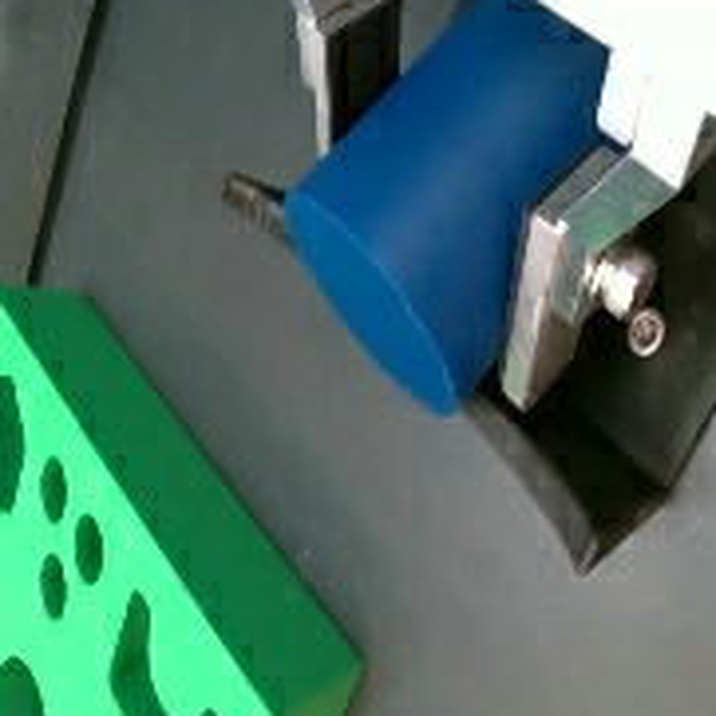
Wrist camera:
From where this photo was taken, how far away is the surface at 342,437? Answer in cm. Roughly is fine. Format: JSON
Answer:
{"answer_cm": 24}
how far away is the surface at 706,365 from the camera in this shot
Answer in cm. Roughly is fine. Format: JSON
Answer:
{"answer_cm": 16}
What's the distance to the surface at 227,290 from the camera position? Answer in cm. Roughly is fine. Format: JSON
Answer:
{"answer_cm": 28}
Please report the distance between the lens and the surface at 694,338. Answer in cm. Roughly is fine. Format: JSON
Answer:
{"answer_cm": 16}
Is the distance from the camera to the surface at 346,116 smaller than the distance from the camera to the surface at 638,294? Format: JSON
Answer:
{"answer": false}
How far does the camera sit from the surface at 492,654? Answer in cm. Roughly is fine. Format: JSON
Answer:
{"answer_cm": 20}
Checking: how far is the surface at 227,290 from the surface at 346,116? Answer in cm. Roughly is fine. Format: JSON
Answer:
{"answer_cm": 14}
